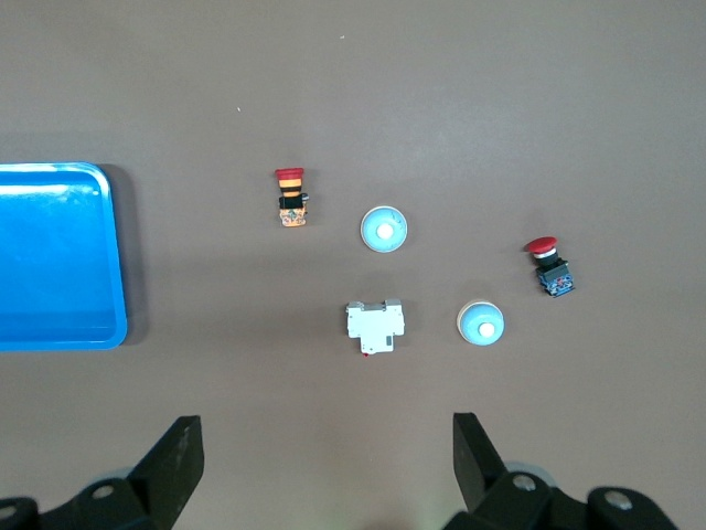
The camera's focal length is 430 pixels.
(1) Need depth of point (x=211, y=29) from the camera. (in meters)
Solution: 0.556 m
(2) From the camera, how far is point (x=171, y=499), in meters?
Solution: 0.125 m
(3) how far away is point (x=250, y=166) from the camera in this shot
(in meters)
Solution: 0.587 m
